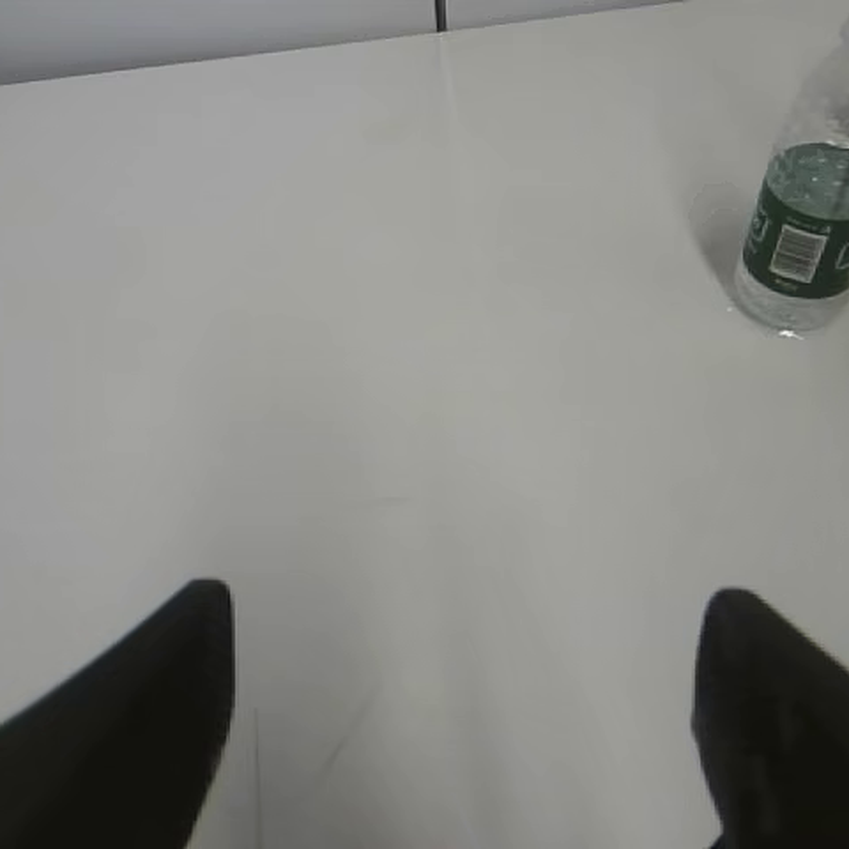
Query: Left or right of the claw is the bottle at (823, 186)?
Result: Right.
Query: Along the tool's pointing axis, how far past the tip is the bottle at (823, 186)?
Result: 31.9 cm.
